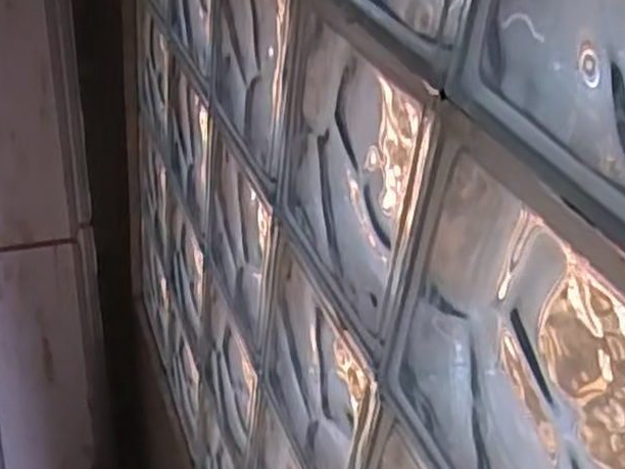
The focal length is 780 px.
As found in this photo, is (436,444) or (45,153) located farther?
(45,153)

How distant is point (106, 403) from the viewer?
60.30 inches

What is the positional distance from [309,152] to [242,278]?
0.787ft

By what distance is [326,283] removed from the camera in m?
0.552

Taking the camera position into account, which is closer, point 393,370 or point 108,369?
point 393,370

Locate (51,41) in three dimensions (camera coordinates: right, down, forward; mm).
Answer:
(-365, -270, 1050)

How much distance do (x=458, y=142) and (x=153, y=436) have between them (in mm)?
1151

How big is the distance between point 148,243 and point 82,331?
202mm

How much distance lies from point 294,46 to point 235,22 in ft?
0.381

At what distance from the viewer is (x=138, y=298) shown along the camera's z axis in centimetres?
138.2

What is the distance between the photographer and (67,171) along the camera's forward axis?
1.177 meters

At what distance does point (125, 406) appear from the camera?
5.238 feet

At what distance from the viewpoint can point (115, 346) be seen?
4.965ft

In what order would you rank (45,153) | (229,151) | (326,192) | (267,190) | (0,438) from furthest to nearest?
1. (0,438)
2. (45,153)
3. (229,151)
4. (267,190)
5. (326,192)

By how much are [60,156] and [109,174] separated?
0.335m

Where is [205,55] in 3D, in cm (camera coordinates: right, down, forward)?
(-11.1, -18.1, 79.1)

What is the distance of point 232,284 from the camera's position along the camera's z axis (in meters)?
0.800

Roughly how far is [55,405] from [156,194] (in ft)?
1.479

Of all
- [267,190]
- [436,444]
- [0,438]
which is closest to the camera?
[436,444]

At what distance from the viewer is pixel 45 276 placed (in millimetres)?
1228

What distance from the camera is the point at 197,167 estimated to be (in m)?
0.888

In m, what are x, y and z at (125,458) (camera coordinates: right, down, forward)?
(-0.409, 0.487, 1.653)

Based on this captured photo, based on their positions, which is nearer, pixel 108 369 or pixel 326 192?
pixel 326 192
